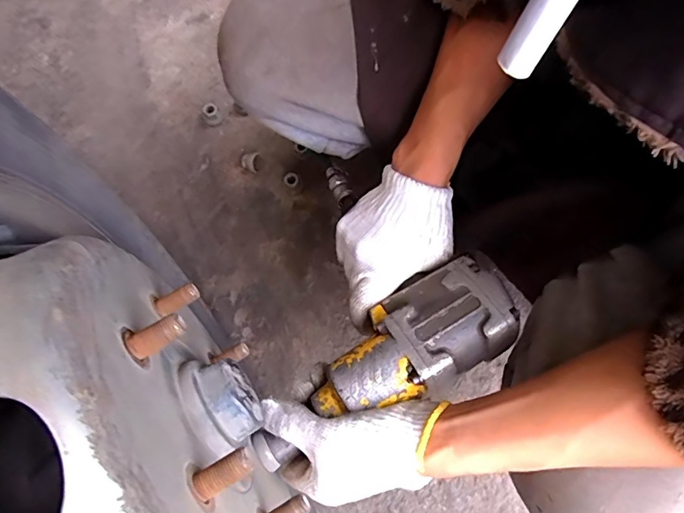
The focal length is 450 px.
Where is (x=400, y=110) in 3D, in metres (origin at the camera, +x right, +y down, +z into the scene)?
(0.055, -0.135, 0.421)

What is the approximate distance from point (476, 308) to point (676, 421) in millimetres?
144

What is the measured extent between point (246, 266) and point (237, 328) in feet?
0.311

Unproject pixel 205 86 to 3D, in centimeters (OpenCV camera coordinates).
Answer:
(-22.8, -28.6, 78.1)

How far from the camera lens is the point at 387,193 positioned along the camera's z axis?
397 millimetres

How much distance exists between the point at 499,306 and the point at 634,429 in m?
0.119

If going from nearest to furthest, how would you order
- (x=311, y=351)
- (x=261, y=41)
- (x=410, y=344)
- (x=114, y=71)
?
(x=410, y=344) < (x=261, y=41) < (x=311, y=351) < (x=114, y=71)

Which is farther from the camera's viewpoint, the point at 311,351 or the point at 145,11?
the point at 145,11

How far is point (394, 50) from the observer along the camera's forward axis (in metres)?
0.400

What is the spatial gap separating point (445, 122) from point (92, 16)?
756mm

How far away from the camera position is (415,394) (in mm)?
342

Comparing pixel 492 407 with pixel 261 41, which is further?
pixel 261 41

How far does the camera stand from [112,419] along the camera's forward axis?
184mm

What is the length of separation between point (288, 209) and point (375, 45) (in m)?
0.350

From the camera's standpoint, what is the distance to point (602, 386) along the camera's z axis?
27.2cm

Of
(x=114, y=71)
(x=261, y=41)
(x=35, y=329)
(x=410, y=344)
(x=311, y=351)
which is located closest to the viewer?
(x=35, y=329)

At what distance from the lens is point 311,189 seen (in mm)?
708

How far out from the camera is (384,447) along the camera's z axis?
0.300 metres

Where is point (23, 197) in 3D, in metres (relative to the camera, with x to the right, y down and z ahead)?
(-0.210, -0.039, 0.308)

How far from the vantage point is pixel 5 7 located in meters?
0.839

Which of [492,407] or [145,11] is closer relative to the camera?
[492,407]

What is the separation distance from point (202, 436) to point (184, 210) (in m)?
0.523

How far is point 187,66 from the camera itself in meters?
0.796
